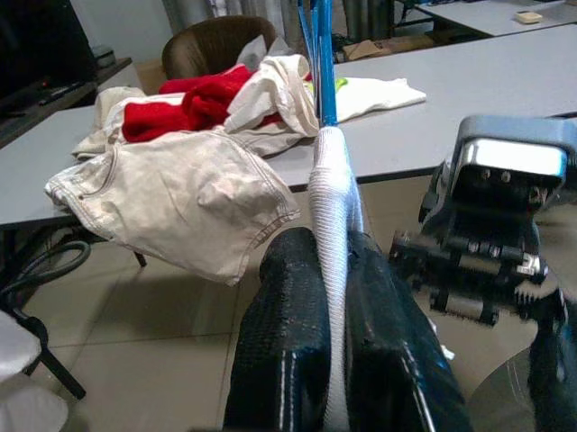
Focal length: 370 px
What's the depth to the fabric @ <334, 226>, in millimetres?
76
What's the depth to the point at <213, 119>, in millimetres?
762
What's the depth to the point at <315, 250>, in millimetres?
75
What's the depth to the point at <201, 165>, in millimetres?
675
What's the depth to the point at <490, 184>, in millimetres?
162
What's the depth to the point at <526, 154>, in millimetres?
153
